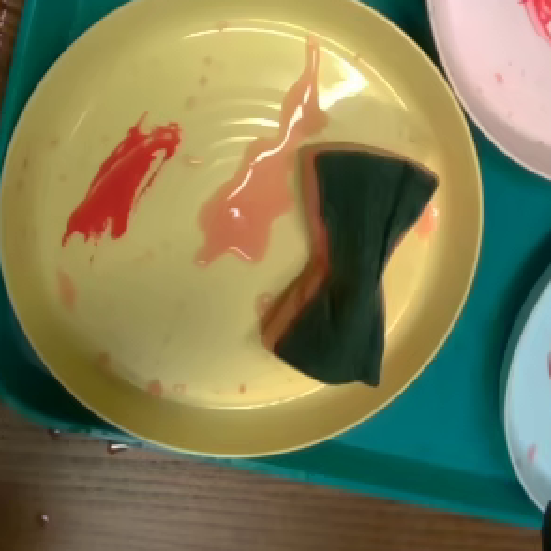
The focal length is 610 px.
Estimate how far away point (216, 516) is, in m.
0.29
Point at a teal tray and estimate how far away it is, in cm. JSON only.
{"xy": [422, 456], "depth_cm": 30.0}
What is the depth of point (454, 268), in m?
0.25
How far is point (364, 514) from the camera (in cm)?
30.6
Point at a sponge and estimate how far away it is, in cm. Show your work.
Position in the image: (368, 188)
Endpoints: (308, 375), (374, 149)
Apparent span = √((374 - 308)² + (375 - 149)²) = 235 px
Physical span ≈ 9.0 cm
Depth = focal length × physical span / apparent span = 610 × 9.0 / 235 = 23.4 cm
